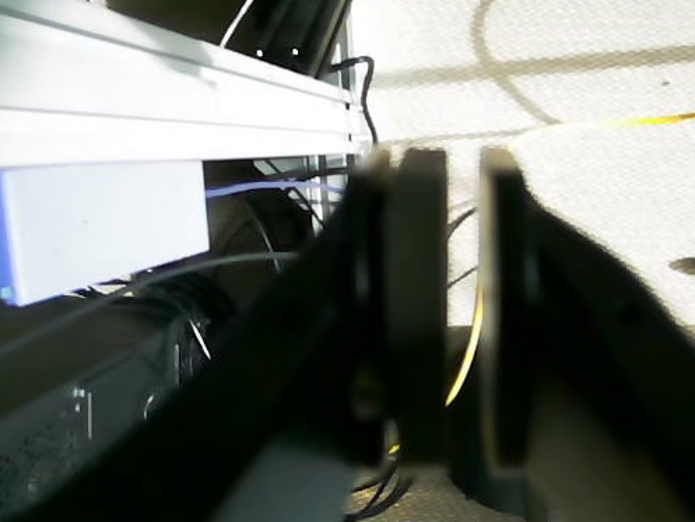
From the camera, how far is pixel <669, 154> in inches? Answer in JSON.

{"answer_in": 28.4}

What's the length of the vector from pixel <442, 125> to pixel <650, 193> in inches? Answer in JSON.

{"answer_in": 8.6}

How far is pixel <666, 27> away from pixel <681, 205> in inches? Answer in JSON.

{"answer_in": 6.8}

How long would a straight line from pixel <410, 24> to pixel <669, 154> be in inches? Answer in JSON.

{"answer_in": 11.2}

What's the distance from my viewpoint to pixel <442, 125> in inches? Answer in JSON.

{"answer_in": 29.4}

